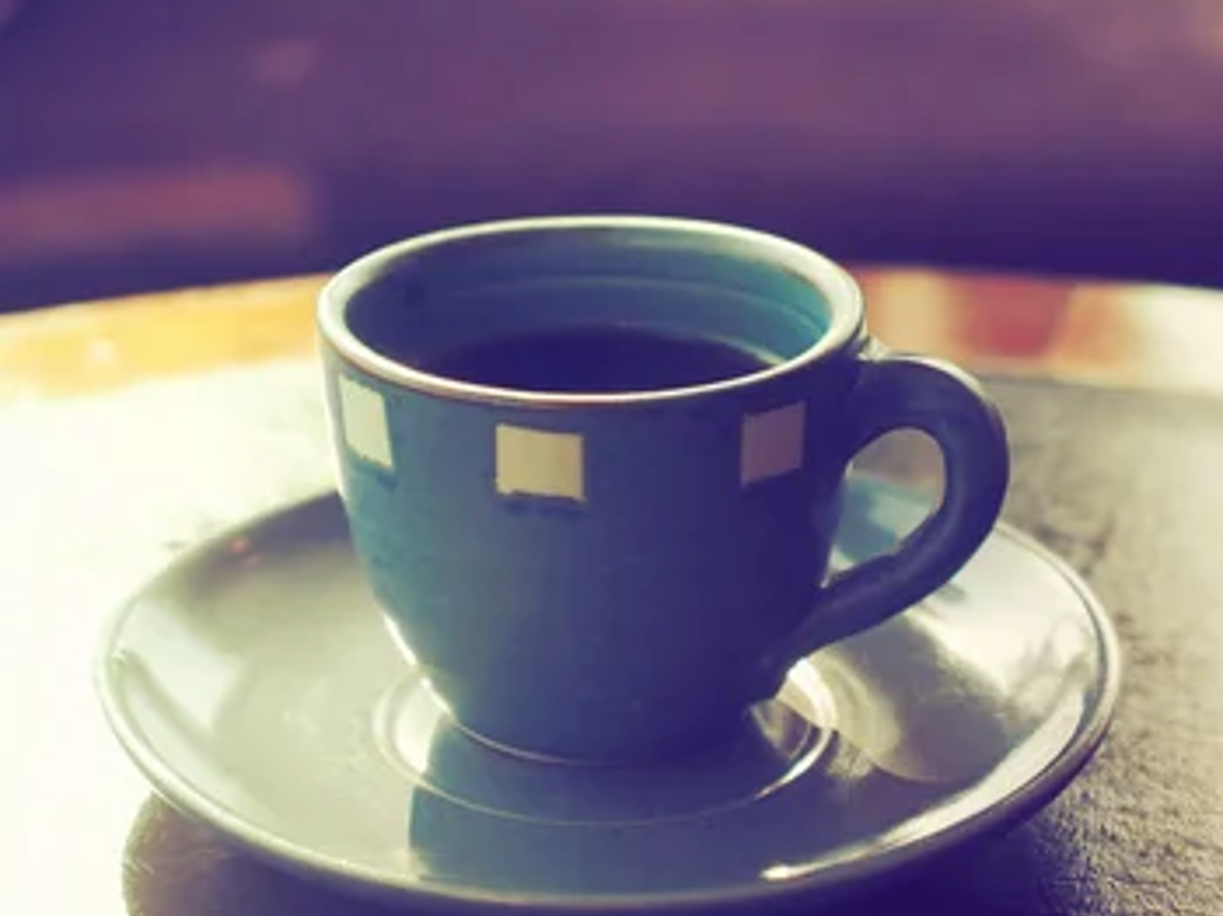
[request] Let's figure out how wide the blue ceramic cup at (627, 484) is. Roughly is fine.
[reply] 0.08 meters.
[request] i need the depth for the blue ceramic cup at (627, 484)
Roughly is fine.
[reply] 0.49 meters.
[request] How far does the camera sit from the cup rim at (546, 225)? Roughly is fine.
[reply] 0.56 meters.
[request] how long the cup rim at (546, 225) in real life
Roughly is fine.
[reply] 0.08 meters.
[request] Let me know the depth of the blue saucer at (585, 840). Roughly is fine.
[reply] 0.49 meters.
